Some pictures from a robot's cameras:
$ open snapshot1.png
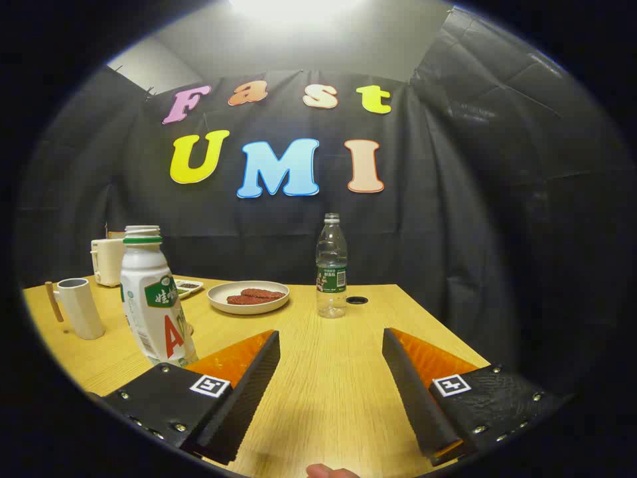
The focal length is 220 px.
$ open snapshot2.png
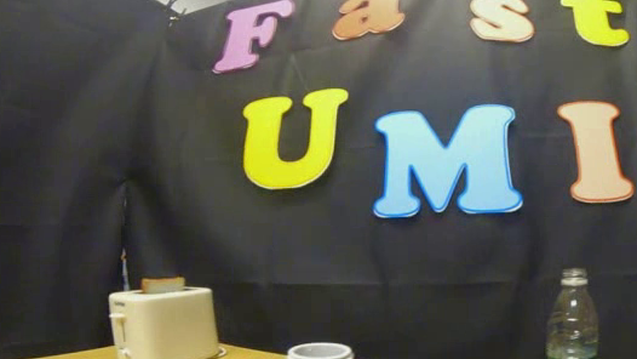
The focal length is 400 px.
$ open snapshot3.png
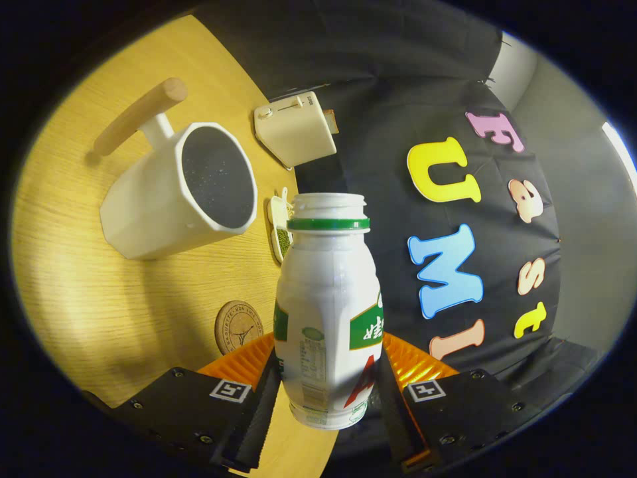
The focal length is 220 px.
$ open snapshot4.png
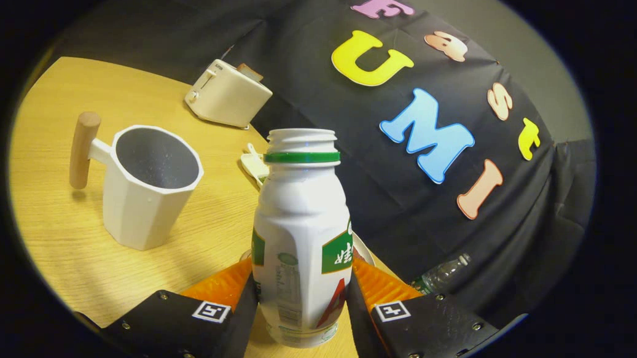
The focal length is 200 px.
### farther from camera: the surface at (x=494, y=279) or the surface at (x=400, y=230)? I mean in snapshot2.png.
the surface at (x=400, y=230)

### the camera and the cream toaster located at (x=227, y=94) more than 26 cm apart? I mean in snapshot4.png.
yes

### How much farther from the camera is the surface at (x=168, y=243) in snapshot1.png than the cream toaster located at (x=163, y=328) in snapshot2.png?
16.4 cm

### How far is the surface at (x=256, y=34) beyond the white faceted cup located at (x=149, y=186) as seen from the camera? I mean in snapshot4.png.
78.7 cm

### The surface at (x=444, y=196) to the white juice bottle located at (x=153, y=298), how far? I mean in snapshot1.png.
93.6 cm

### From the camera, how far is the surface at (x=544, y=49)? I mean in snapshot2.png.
89.7 cm

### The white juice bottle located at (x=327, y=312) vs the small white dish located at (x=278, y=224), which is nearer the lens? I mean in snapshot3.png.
the white juice bottle

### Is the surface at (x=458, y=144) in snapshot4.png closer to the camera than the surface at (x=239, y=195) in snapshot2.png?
yes

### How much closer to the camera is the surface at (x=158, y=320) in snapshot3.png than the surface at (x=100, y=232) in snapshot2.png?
123.1 cm

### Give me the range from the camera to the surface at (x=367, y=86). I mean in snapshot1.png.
87.9 cm

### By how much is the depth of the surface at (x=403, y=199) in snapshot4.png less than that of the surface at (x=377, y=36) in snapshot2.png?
38.6 cm

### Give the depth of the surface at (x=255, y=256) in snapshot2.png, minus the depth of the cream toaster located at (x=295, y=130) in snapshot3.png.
62.1 cm

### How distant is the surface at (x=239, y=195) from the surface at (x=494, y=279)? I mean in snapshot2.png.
76.9 cm

